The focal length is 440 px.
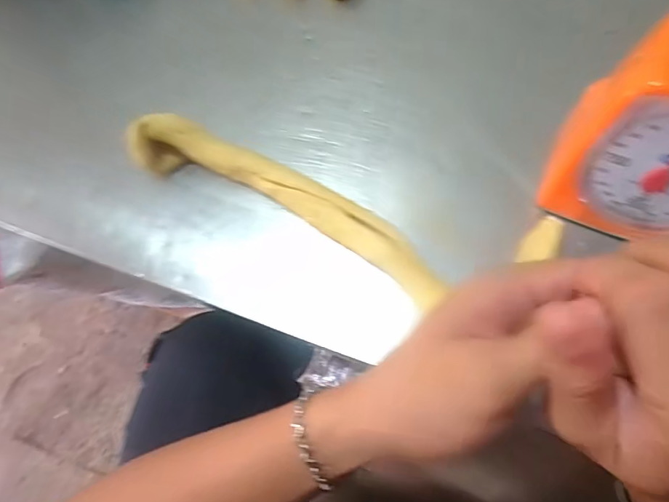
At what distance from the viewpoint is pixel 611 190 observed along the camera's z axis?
0.938 ft

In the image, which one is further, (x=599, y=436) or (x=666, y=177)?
(x=666, y=177)

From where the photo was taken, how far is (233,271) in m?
0.340

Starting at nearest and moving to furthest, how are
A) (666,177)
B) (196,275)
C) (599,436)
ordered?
(599,436) → (666,177) → (196,275)

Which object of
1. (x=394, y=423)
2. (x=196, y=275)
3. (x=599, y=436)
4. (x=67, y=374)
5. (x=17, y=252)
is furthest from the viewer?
(x=67, y=374)

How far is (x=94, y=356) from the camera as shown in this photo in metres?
1.141

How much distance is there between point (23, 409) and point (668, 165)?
1.354 m

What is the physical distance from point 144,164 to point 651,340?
0.343m

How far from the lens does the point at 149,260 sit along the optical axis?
34.9cm

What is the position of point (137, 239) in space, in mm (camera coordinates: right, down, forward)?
(-150, -8, 359)

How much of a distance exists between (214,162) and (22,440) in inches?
43.82

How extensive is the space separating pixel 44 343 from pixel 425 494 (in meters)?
1.029

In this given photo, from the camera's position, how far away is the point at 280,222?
1.117 ft

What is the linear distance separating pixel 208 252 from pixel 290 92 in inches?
6.26

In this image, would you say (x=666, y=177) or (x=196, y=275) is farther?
(x=196, y=275)

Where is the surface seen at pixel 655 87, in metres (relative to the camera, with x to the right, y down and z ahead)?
(0.182, -0.093, 0.231)

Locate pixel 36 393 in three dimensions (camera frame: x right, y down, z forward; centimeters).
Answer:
(-70.5, 34.3, 112.9)

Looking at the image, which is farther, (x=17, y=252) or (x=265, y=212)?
(x=17, y=252)

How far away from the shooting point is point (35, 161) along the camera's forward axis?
393 mm

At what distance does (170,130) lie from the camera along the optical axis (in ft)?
1.120

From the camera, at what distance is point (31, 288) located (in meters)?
1.254

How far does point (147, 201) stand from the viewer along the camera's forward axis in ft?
1.216

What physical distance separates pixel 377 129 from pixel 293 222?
0.368 ft
